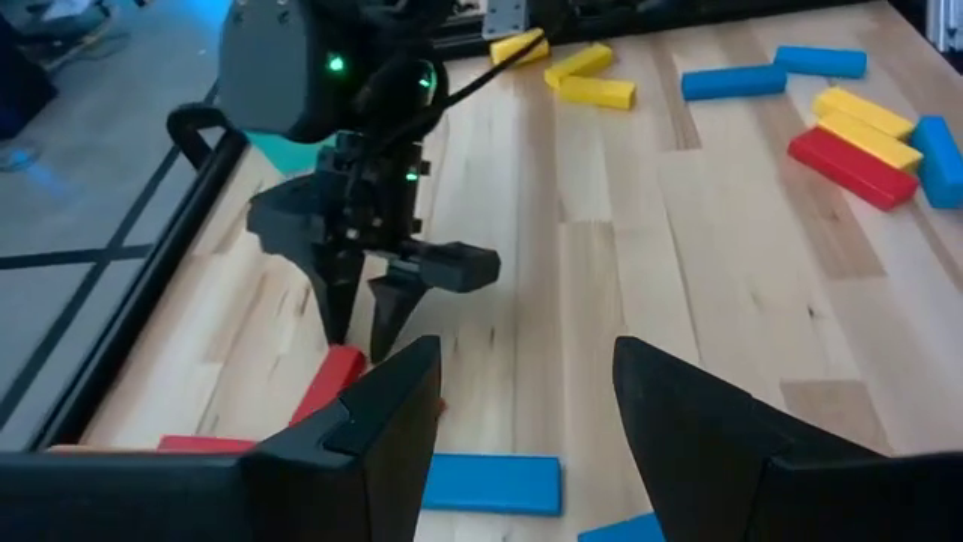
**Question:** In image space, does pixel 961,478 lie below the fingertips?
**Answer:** Yes.

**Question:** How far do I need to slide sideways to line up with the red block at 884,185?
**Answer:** About 28.6 centimeters right, I think.

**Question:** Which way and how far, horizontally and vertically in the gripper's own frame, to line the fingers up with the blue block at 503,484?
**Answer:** Move the gripper 0.1 centimeters left and 15.0 centimeters down.

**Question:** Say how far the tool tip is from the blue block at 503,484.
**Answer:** I estimate 19.3 centimeters.

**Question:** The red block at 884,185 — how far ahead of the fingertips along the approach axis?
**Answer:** Estimated 26.6 centimeters.

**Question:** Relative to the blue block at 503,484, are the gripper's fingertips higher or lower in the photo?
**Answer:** In the photo, the gripper's fingertips appear higher than the blue block at 503,484.

